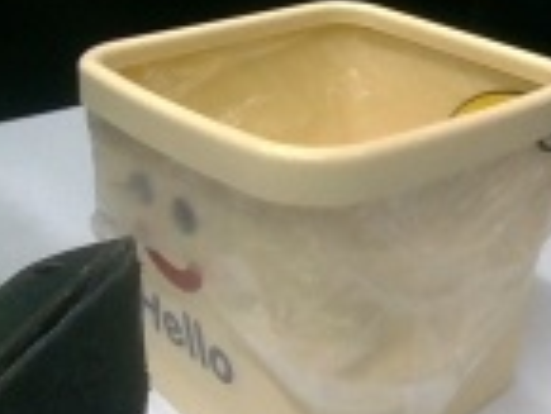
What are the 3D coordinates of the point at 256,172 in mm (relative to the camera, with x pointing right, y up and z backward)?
(-5, 10, -259)

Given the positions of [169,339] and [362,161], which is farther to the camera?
[169,339]

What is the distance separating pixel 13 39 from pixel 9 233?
16.81 inches

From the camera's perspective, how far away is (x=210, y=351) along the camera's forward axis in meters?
0.321

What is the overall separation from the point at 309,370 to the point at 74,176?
1.211 feet

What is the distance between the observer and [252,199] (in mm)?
267

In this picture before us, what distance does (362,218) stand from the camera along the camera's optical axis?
0.864 feet

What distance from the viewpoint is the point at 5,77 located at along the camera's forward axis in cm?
90.3

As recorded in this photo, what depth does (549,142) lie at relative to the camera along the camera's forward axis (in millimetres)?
312

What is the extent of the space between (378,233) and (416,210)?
0.017m

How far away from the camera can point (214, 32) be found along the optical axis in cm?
38.4

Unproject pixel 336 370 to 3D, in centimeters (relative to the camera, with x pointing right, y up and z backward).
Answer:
(2.2, -5.7, -28.4)

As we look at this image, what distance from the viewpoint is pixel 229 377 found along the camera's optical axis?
1.046ft

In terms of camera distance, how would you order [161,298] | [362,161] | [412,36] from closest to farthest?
[362,161]
[161,298]
[412,36]

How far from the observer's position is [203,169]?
0.911ft

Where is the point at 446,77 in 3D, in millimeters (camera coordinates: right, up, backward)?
(81, 60, -383)

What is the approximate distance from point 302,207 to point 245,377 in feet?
0.281

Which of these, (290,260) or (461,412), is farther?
(461,412)

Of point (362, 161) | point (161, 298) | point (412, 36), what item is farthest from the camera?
point (412, 36)

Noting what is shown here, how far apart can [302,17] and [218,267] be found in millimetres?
166

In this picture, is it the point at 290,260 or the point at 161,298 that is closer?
the point at 290,260

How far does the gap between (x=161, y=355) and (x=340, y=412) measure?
100 mm

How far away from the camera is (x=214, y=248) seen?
292 millimetres
